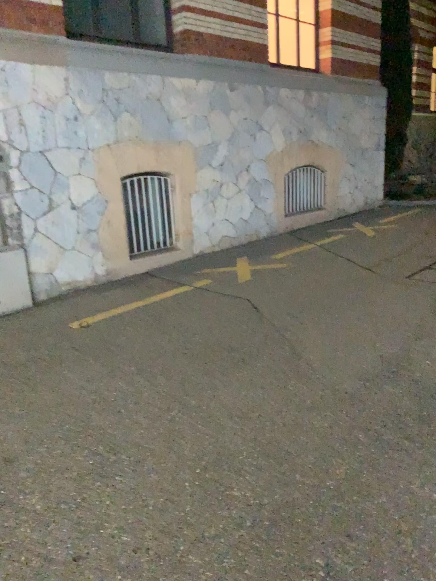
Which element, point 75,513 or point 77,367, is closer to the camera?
point 75,513

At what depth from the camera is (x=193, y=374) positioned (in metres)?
3.37

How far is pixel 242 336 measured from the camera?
157 inches

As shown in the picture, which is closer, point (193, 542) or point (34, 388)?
point (193, 542)

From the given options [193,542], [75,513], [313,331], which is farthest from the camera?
[313,331]

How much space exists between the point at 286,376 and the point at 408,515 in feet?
4.41

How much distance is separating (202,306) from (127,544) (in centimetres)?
292

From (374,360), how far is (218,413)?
4.11 feet

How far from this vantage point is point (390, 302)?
176 inches

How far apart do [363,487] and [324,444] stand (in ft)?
1.15

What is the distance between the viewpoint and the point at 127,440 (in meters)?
2.67

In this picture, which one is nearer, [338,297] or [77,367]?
[77,367]

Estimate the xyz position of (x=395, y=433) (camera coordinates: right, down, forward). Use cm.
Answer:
(95, 80, 257)

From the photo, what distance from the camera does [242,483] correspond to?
2266mm

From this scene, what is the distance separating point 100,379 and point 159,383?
17.8 inches

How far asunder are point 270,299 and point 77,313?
6.49 ft

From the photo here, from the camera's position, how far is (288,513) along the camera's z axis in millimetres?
2070

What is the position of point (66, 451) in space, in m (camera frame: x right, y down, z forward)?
(-0.82, 0.90, 2.60)

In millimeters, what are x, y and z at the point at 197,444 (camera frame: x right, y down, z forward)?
(-105, 864, 2588)

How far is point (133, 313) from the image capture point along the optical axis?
4.73m

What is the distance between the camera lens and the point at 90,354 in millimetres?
3848

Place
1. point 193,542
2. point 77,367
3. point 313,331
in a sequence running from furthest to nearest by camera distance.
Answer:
point 313,331
point 77,367
point 193,542

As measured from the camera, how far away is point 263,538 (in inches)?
77.2
